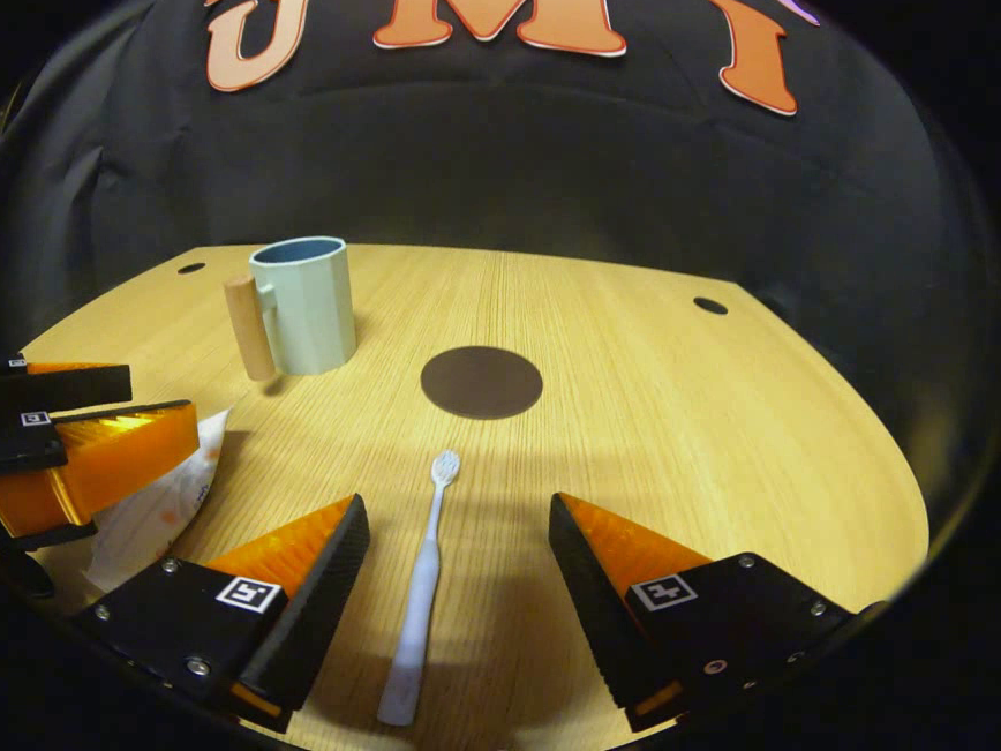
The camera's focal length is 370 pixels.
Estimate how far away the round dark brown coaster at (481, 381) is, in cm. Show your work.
Real span ≈ 8.6 cm
Opposite edges: (421, 382), (542, 382)
Span in the image = 542 - 421 = 121 px
Depth = focal length * real span / span in the image = 370 * 8.6 / 121 = 26.3 cm
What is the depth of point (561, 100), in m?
0.388
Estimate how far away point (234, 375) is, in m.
0.262
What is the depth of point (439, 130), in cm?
45.9
